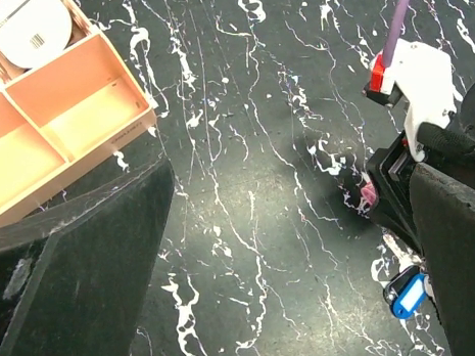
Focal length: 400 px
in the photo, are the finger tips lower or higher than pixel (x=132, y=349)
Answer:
The finger tips are higher in the photo.
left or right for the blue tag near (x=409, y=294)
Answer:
From what I can see, right.
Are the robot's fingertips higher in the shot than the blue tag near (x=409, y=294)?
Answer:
Yep.
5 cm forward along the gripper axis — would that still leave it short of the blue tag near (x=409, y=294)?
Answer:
Nope.
